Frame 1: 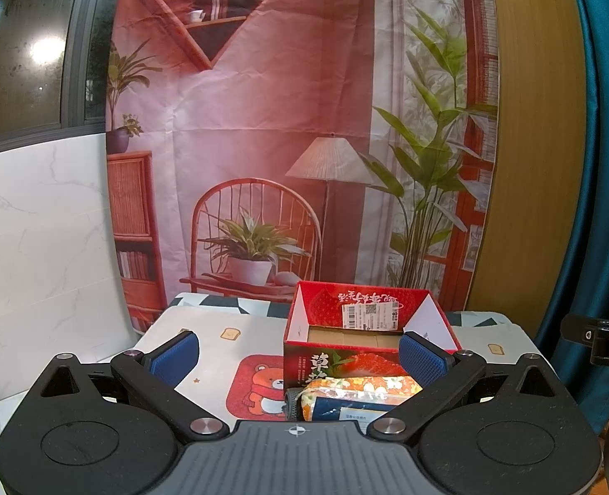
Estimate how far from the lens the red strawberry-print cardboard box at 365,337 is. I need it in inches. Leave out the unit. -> 26.9
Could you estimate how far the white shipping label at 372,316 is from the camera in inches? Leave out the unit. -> 27.0
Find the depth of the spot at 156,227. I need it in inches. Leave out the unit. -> 37.8
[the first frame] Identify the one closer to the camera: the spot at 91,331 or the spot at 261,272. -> spot at 261,272
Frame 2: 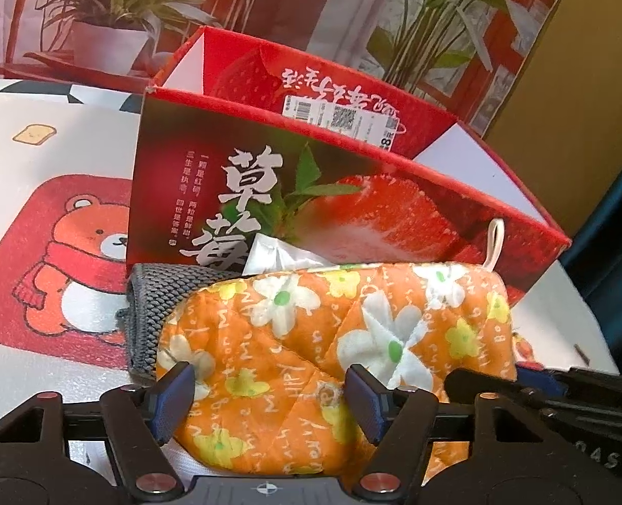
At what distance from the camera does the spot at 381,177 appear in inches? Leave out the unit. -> 7.6
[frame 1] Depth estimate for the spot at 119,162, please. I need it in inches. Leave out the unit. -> 35.1
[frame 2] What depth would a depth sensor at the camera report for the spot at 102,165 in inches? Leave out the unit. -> 11.8
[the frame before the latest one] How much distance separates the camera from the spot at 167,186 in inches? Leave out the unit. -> 35.7
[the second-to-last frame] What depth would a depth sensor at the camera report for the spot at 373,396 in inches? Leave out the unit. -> 16.1
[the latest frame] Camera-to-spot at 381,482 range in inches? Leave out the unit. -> 2.2
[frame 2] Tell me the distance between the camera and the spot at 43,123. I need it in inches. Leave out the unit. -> 12.5
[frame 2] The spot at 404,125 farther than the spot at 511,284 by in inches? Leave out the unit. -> 5.6
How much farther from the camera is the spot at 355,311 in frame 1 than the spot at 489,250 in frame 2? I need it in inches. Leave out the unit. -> 18.1
